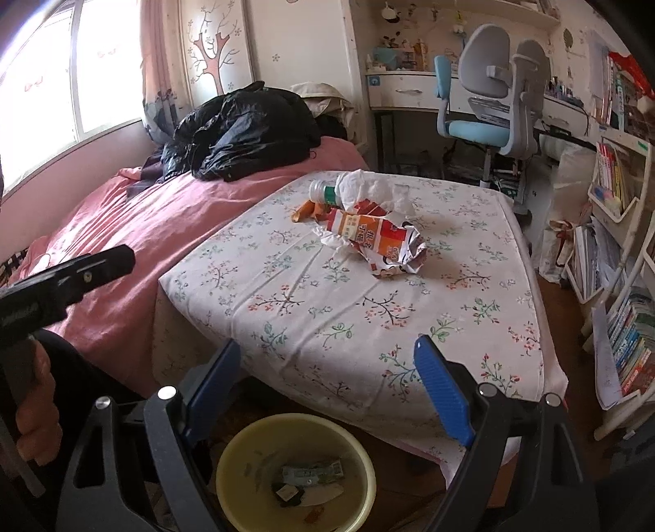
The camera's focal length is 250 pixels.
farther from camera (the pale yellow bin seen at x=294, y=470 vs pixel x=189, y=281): pale yellow bin seen at x=294, y=470
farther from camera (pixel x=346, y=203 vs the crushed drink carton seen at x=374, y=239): pixel x=346, y=203
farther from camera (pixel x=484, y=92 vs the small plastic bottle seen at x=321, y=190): pixel x=484, y=92
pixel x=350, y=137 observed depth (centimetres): 111.0
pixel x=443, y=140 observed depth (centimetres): 139.0
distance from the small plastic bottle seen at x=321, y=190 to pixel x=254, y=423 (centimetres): 37.3
